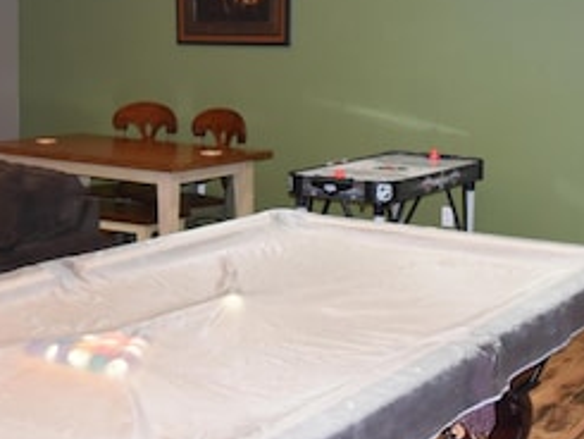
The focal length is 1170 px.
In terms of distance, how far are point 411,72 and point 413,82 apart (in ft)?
0.18

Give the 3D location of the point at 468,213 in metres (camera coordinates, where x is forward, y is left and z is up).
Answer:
(5.82, -0.87, 0.03)

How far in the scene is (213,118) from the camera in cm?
691

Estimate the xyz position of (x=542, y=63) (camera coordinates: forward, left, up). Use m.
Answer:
(6.09, -1.30, 0.81)

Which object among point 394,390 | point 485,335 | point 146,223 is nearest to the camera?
point 394,390

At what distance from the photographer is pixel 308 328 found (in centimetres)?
274

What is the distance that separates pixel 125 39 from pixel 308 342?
530cm

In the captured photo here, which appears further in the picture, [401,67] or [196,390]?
[401,67]

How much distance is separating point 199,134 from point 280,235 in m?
3.36

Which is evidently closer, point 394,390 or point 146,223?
point 394,390

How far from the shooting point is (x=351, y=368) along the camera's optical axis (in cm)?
240

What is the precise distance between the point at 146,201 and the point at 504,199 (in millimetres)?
1910

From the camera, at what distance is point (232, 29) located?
7103 millimetres

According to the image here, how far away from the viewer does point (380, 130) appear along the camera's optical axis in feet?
21.9

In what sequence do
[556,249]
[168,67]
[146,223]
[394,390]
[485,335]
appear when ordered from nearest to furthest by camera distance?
[394,390] < [485,335] < [556,249] < [146,223] < [168,67]

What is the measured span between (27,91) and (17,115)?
19cm

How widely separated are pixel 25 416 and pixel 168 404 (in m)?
0.26

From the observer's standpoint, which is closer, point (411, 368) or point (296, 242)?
point (411, 368)

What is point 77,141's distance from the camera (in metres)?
6.88

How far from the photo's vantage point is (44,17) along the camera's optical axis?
7911mm

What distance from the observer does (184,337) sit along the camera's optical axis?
262cm

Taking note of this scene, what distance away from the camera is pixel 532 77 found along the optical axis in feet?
20.1

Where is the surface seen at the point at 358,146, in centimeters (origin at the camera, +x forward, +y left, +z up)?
(676, -38, 42)
